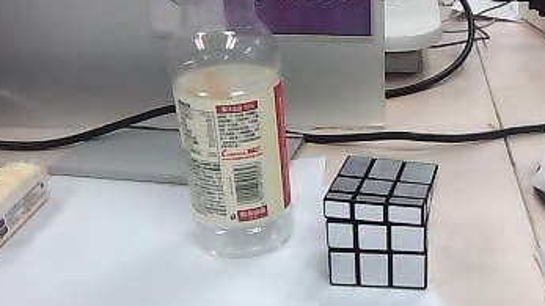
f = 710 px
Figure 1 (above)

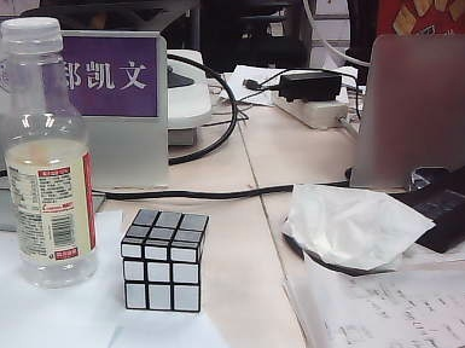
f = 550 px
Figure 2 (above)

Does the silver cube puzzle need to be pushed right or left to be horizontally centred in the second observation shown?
right
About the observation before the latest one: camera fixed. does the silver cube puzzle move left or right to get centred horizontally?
left
